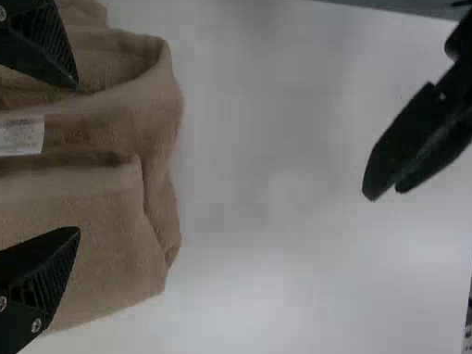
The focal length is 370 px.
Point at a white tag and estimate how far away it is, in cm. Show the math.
Location: (18, 135)
Endpoints: (14, 119), (16, 155)
Size in the image = √((16 - 14)² + (155 - 119)²) = 36 px
Real size ≈ 2.2 cm
Depth = focal length · real size / size in the image = 370 · 2.2 / 36 = 22.6 cm
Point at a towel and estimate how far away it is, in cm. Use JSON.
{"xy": [99, 177], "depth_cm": 22.4}
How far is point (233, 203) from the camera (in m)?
0.345
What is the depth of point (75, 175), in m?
0.222
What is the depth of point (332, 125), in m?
0.389
